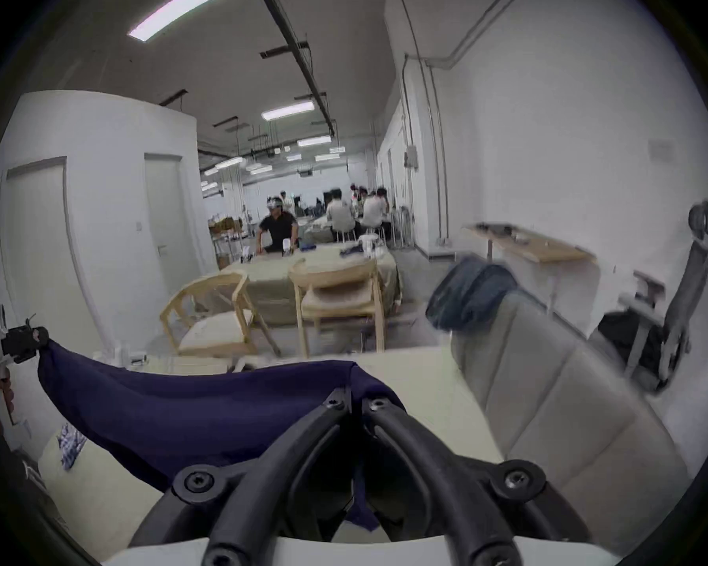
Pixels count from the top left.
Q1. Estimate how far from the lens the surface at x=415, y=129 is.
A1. approximately 2.81m

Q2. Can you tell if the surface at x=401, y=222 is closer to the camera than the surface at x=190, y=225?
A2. no

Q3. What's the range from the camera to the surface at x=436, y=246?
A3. approximately 3.37m

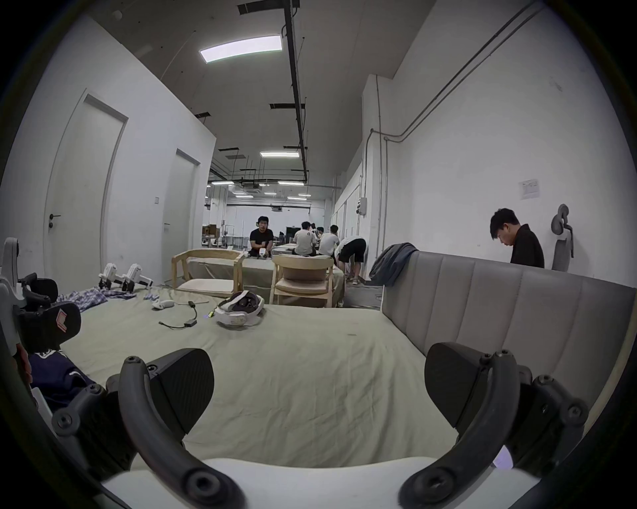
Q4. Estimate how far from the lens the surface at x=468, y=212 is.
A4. approximately 1.72m

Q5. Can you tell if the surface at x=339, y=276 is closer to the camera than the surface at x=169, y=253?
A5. yes

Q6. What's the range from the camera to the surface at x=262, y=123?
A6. approximately 5.58m

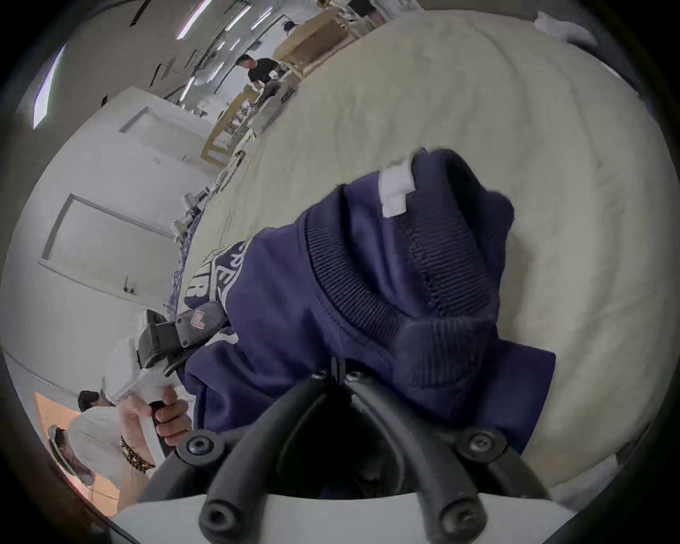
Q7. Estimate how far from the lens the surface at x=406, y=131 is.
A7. approximately 0.15m

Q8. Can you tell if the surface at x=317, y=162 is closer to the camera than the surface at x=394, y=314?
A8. no

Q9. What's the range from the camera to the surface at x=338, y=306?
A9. approximately 0.08m

